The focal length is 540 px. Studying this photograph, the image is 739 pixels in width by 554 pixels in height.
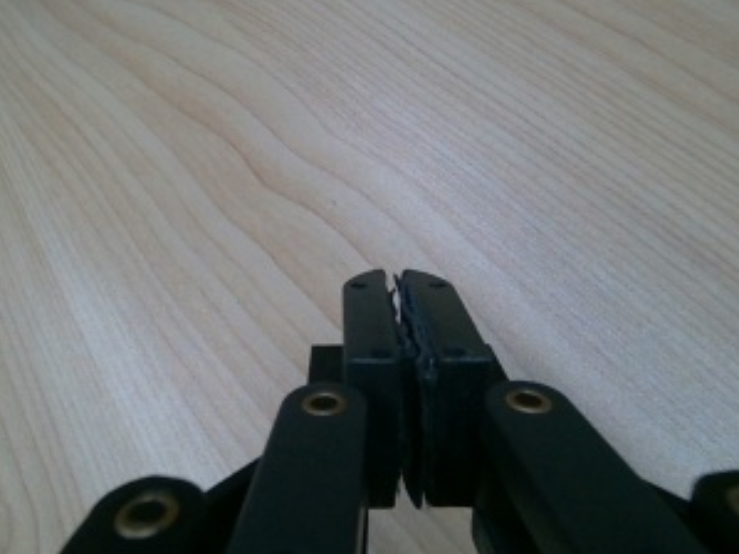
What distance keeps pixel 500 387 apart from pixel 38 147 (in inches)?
7.49

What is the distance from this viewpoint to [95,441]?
0.138 meters

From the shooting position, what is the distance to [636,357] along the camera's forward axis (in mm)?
131

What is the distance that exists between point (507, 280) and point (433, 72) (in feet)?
0.257

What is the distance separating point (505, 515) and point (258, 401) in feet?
0.274

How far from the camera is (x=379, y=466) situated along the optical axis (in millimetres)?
75

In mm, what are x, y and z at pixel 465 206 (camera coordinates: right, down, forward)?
(27, -20, 155)

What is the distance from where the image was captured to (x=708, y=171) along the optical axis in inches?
5.90

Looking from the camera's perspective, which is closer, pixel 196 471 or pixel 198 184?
pixel 196 471

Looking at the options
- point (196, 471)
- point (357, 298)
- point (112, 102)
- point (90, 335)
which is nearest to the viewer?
point (357, 298)

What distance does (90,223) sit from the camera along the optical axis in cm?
17.0

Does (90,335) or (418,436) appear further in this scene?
(90,335)

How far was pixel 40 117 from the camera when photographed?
7.70 inches

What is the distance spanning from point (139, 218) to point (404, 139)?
87 mm

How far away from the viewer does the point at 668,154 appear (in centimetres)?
15.4

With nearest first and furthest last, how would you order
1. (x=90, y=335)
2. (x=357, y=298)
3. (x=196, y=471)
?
(x=357, y=298)
(x=196, y=471)
(x=90, y=335)

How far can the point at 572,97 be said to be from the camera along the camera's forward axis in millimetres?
167

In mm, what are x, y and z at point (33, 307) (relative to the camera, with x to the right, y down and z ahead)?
(-103, 9, 159)

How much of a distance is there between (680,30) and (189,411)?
0.614 ft

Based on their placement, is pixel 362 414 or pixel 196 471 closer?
pixel 362 414

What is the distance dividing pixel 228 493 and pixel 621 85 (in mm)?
163

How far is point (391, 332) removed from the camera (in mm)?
82

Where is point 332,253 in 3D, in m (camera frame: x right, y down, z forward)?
(-0.011, -0.007, 0.154)
